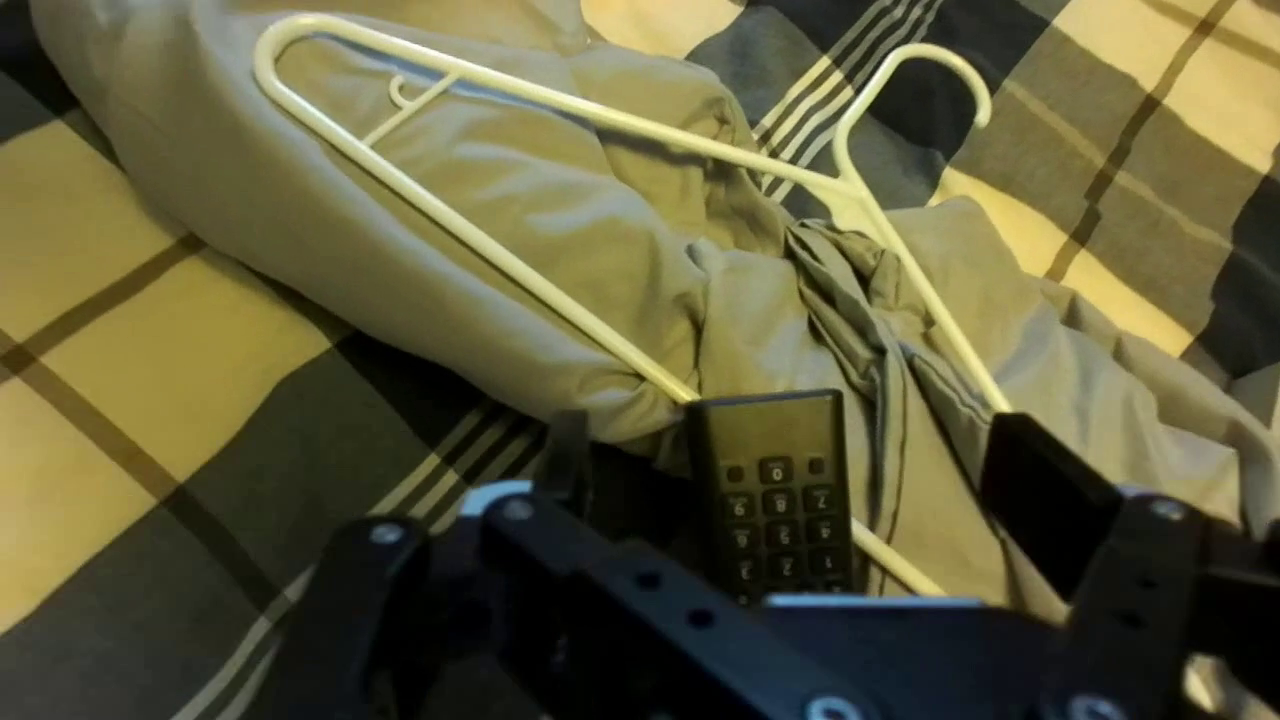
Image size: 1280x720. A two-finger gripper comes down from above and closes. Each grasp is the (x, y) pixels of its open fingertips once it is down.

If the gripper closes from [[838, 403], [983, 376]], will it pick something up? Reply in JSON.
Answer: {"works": true}

